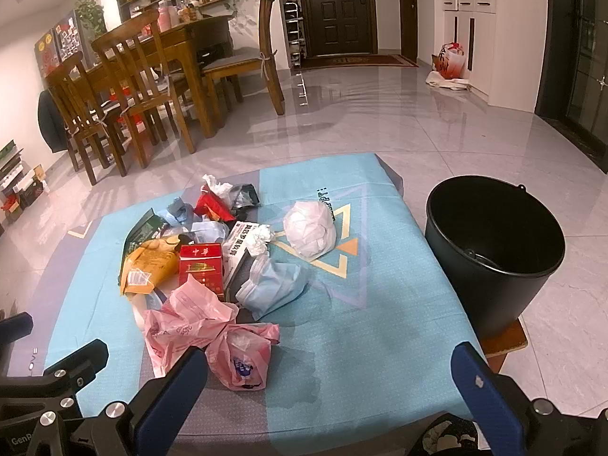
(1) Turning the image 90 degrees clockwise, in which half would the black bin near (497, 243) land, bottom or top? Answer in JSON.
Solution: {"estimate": "bottom"}
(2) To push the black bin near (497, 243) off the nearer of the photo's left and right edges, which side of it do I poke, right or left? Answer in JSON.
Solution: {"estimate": "left"}
